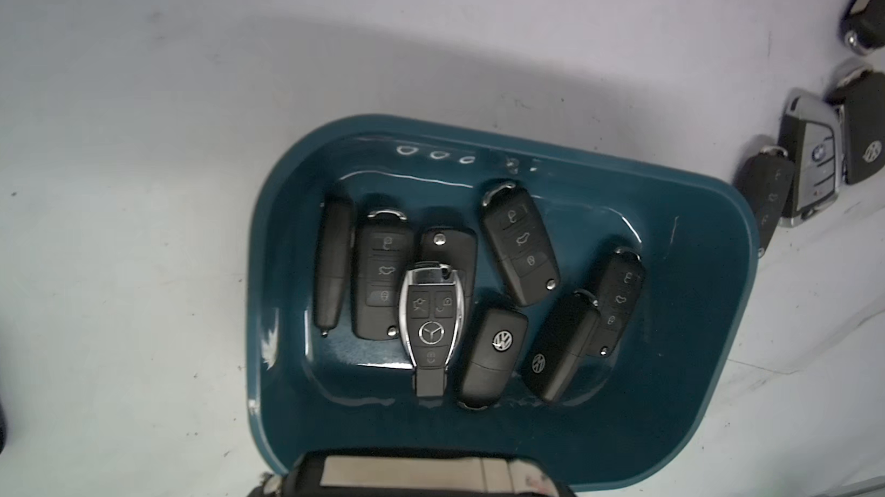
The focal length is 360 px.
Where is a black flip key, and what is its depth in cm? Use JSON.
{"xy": [491, 357], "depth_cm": 21.9}
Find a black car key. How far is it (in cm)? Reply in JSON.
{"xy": [513, 225], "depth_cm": 19.6}
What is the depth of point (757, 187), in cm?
22.9
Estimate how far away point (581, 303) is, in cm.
21.3
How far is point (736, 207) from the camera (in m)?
0.171
